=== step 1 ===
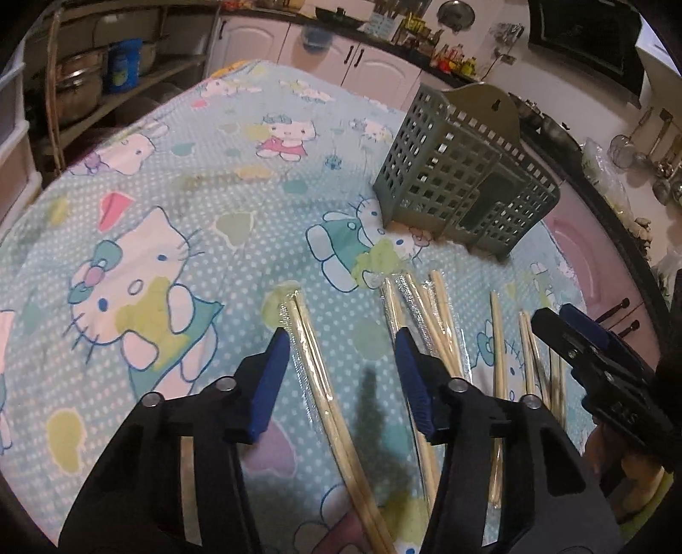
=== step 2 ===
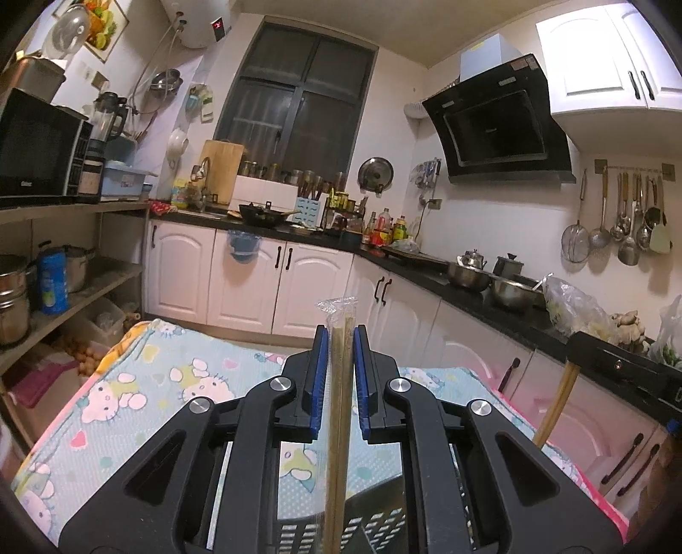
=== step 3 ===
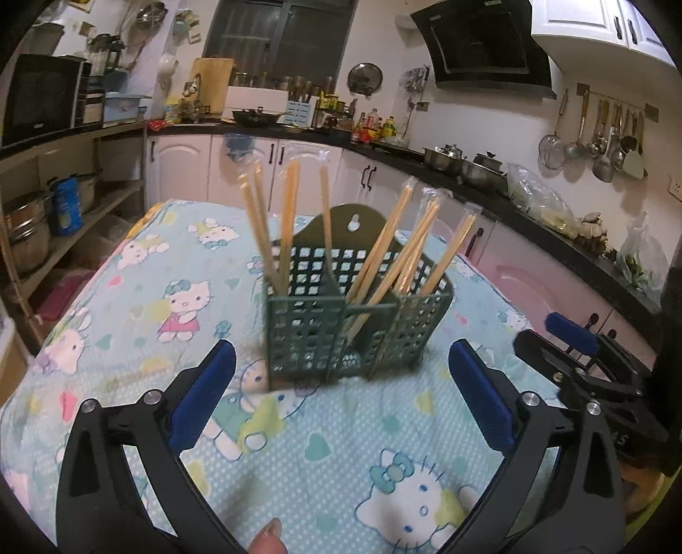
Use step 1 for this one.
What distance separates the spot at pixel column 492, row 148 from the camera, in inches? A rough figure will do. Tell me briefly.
Close to 7 inches.
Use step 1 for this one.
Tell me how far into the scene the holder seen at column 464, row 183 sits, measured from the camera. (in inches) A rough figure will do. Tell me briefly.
8 inches.
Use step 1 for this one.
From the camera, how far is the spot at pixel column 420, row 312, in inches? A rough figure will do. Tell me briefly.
About 7 inches.
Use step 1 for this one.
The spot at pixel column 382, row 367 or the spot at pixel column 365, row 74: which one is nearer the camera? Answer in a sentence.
It's the spot at pixel column 382, row 367.
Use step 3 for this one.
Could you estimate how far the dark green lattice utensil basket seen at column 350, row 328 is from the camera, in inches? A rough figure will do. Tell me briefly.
Around 9 inches.
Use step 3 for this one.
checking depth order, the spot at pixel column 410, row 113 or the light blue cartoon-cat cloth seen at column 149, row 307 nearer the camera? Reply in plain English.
Should be the light blue cartoon-cat cloth seen at column 149, row 307.
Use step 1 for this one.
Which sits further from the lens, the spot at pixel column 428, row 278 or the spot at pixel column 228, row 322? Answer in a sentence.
The farther one is the spot at pixel column 428, row 278.
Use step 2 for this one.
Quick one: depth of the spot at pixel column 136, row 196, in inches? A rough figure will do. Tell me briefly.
41 inches.
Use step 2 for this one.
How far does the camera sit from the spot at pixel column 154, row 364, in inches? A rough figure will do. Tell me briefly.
Depth: 13 inches.
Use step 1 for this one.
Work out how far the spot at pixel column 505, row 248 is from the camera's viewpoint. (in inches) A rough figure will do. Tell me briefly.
11 inches, roughly.
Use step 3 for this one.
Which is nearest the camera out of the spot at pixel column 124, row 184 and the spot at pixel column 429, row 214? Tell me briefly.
The spot at pixel column 429, row 214.
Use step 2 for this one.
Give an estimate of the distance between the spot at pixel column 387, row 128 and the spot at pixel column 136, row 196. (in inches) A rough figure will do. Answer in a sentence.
The distance is about 77 inches.
